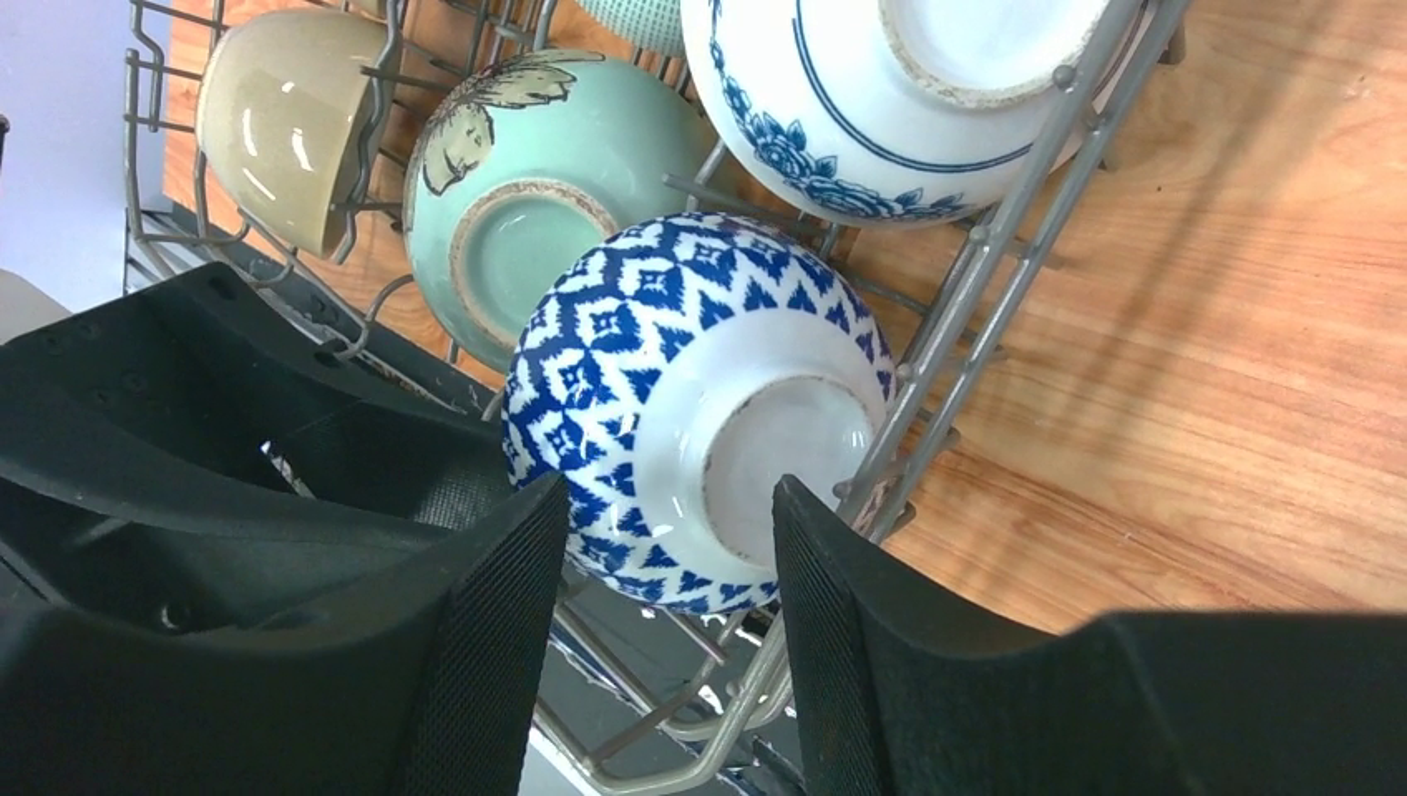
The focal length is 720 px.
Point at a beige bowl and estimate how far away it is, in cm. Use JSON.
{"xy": [286, 87], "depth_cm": 29.2}
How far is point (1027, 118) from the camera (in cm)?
15.0
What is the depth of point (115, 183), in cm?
62.7
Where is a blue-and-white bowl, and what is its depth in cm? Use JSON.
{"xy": [701, 368], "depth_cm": 15.8}
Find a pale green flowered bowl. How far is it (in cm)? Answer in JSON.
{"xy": [559, 133], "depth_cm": 20.4}
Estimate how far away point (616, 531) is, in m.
0.17
